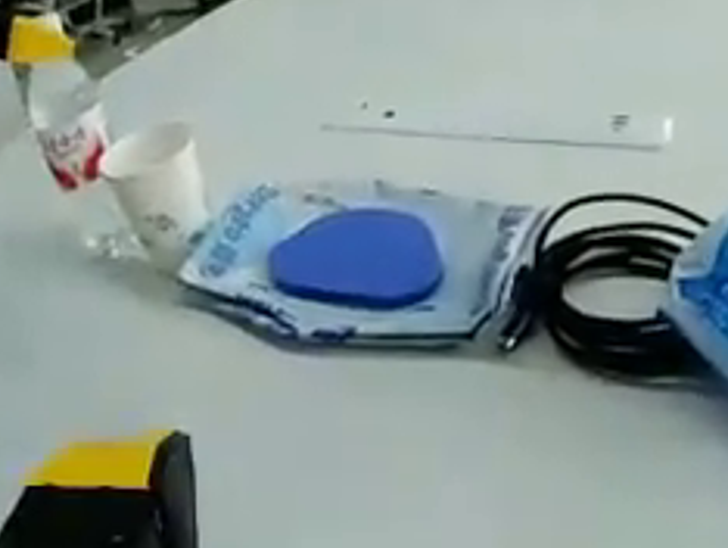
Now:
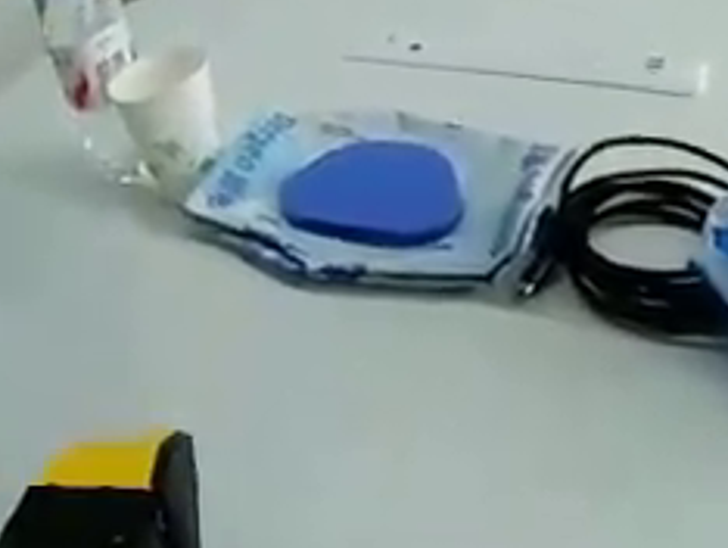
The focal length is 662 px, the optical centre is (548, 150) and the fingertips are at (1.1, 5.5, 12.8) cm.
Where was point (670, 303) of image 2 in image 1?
[642, 349]
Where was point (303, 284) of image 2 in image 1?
[294, 348]
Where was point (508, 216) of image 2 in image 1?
[486, 276]
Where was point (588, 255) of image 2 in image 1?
[563, 309]
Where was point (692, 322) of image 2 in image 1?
[664, 366]
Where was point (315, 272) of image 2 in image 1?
[307, 336]
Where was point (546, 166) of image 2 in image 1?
[520, 226]
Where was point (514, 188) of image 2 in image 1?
[491, 249]
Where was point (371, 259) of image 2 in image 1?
[359, 322]
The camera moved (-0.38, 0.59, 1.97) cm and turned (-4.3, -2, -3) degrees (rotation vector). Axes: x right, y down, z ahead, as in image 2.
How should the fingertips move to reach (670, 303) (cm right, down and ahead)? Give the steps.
Match in image 1: (642, 349)
Lens distortion: small
Corrected for the turn = (642, 349) rotated by (4.3, 2, 3) degrees = (654, 302)
Disparity in x = 654 - 670 = -16 px
Pixels from centre = 654 - 548 = 106 px
Depth = (focal length · move right - pixels from centre · move ahead) / disparity = (662 · (-0.38) - 106 · 1.97) / (-16) = (-251.56 - 208.82) / (-16) = -460.38 / (-16) = 28.8 cm
Right of the camera ≈ 5.5 cm
Down from the camera ≈ 6.9 cm
Offset = (right, down, depth) - fingertips = (5.5, 6.9, 28.8) - (1.1, 5.5, 12.8) = (4.4, 1.4, 16.0) cm
Is that point where the fingertips would close? no
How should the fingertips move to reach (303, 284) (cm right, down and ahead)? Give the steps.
Match in image 1: (294, 348)
Lens distortion: too large to triangulate
Depth ≈ 33.0 cm
Right of the camera ≈ -13.1 cm
Down from the camera ≈ 7.2 cm
Offset = (right, down, depth) - fingertips = (-13.1, 7.2, 33.0) - (1.1, 5.5, 12.8) = (-14.2, 1.7, 20.2) cm
Is that point where the fingertips would close? no
